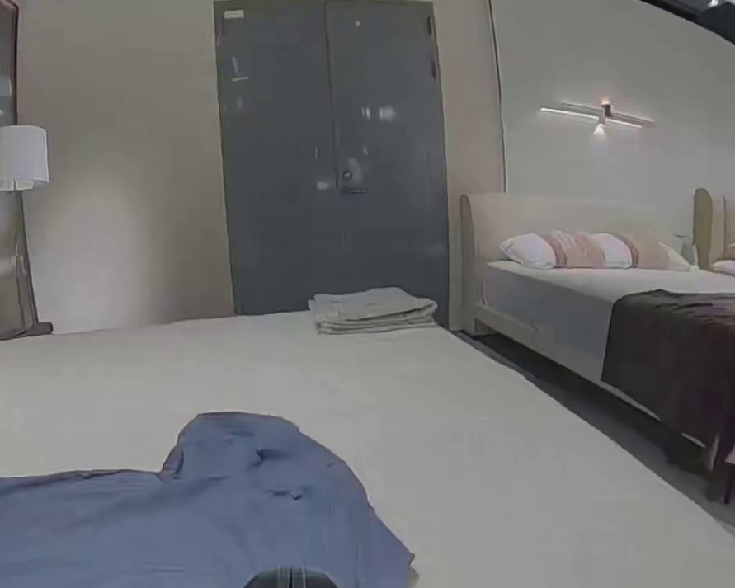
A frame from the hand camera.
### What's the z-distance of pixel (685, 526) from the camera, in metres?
around 0.372 m

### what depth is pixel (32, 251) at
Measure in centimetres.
around 254.3 cm

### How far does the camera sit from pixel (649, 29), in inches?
around 129.3 in

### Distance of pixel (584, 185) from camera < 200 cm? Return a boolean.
false

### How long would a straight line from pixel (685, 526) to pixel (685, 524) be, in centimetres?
around 0.5 cm

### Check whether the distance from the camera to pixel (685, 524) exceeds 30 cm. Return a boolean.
true

